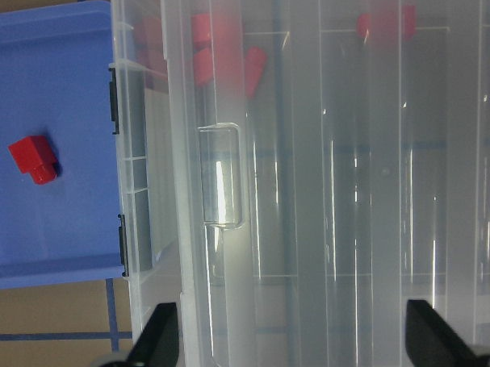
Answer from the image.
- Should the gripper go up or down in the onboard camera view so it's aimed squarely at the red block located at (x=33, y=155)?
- Up.
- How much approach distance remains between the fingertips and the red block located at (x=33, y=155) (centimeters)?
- 29.3 cm.
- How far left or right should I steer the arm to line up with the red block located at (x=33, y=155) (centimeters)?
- 28.7 cm left.
